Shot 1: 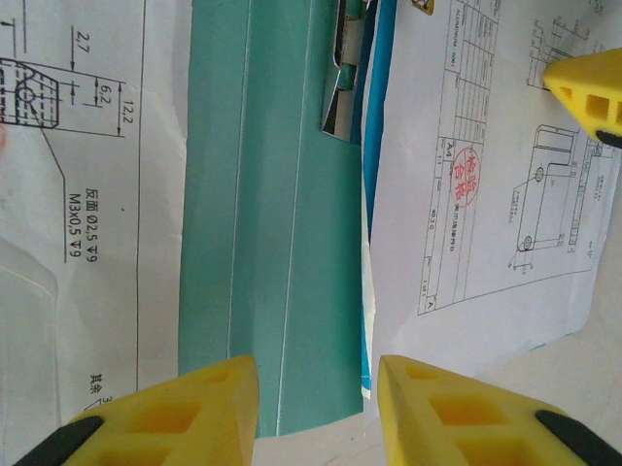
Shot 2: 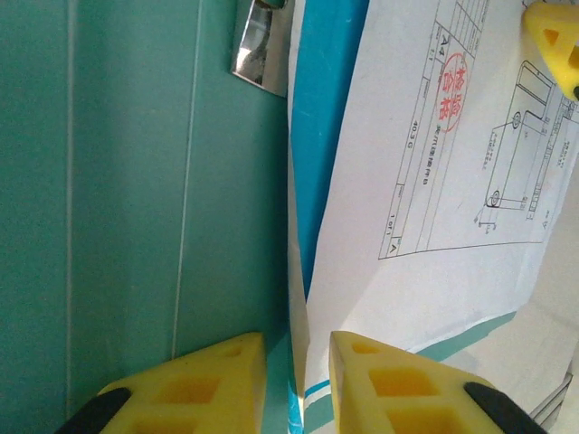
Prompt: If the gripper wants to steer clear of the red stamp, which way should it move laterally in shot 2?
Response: left

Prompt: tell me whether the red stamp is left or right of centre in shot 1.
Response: right

